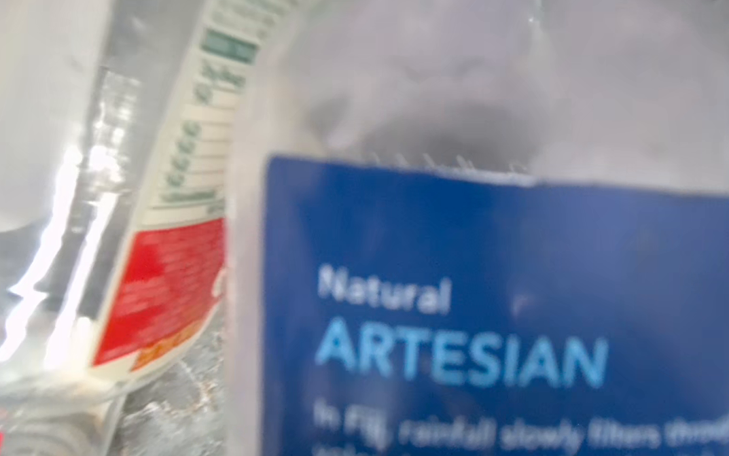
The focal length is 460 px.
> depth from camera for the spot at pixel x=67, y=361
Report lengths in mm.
97 millimeters.
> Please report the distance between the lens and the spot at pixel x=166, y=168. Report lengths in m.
0.098 meters.
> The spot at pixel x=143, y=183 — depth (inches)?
3.8 inches.
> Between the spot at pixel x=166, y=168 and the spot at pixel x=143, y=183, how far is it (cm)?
0.5 centimeters.
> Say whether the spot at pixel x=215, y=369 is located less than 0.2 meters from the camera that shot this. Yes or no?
Yes.
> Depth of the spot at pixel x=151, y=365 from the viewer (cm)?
11.0 centimeters.
